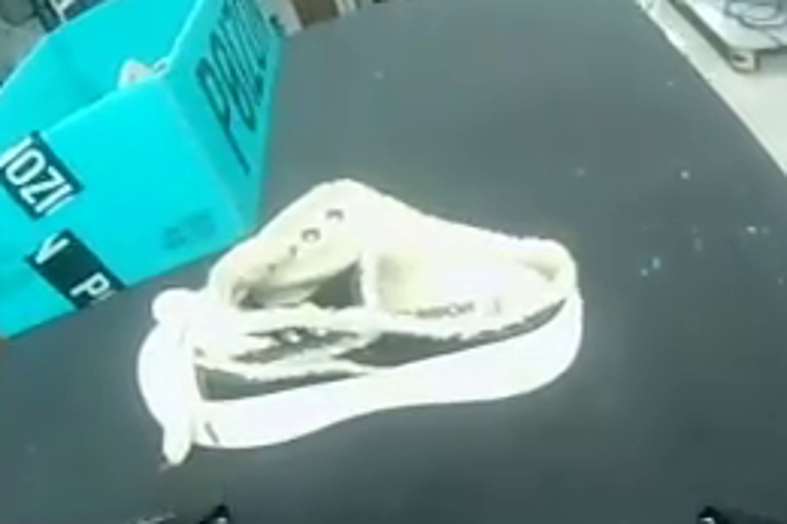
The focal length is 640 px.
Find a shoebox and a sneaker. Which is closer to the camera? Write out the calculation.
Shoebox: pixel (116, 162), depth ≈ 39.9 cm
Sneaker: pixel (376, 337), depth ≈ 29.1 cm
Depths: 29.1 < 39.9
Closer to the camera: sneaker
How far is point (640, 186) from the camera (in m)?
0.421
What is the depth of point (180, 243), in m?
0.463
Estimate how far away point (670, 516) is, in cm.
27.1
